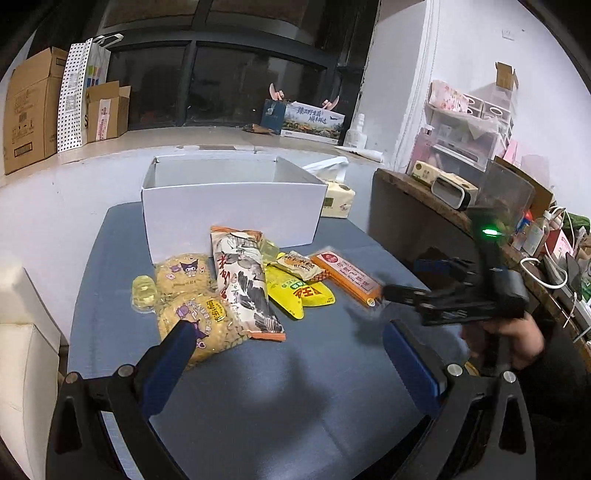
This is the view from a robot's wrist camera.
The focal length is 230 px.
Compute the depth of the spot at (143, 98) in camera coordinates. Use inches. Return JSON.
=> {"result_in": 25.4}
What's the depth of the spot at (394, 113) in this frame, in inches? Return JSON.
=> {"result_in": 27.3}
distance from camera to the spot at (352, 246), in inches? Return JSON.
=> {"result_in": 17.9}
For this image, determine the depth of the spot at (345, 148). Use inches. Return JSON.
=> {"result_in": 32.6}
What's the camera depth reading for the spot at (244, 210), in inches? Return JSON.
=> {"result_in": 12.5}
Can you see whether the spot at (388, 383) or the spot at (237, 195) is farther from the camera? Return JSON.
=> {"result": "spot at (237, 195)"}
